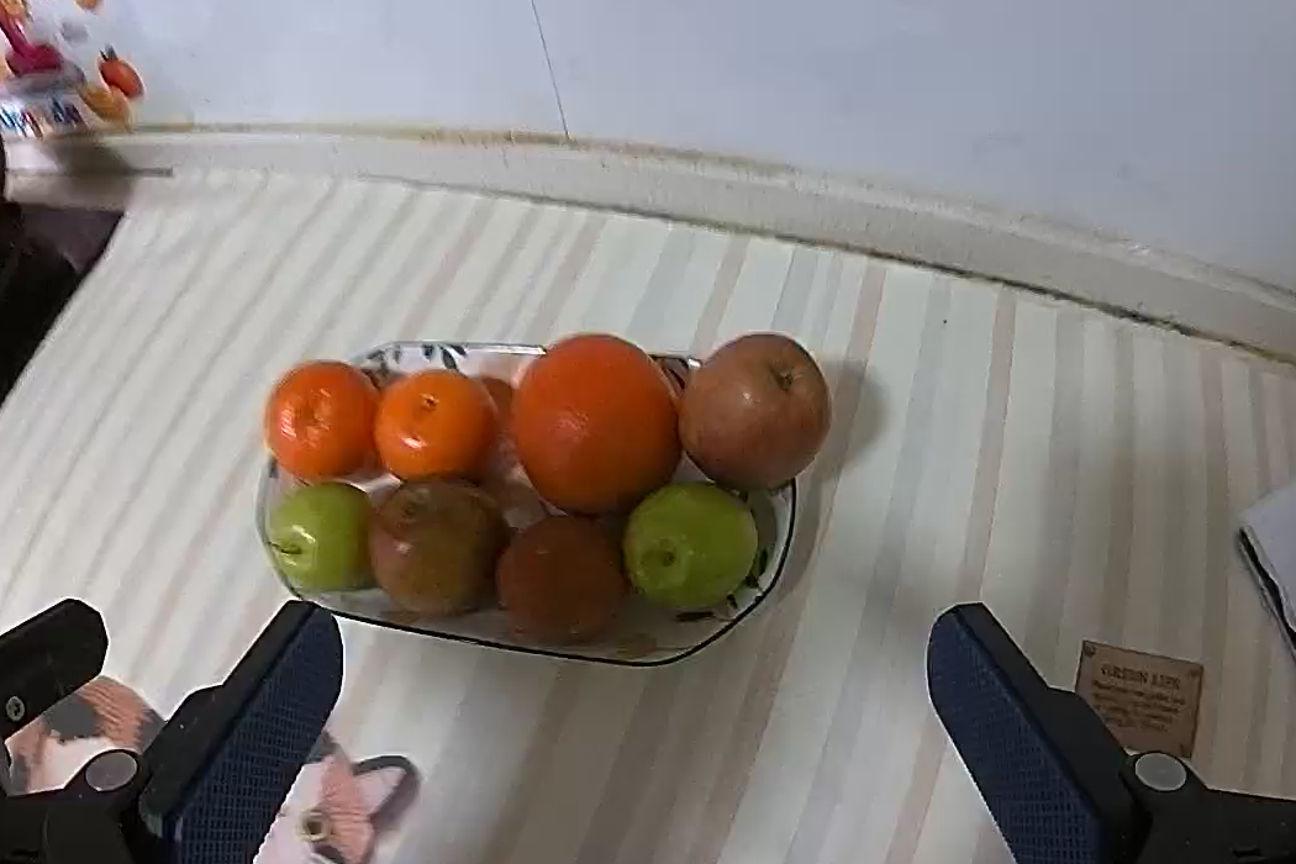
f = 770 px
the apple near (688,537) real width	5.3 cm
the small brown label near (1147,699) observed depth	28.4 cm
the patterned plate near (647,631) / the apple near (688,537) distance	5.9 cm
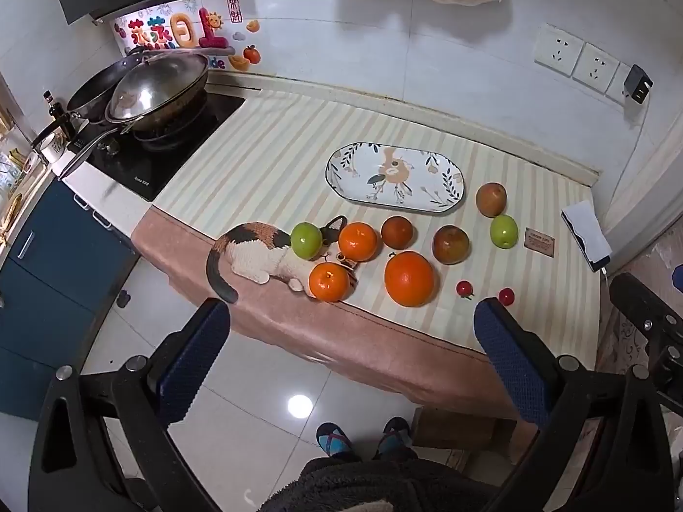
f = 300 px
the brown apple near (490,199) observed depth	52.1 cm
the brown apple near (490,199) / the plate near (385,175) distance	21.8 cm
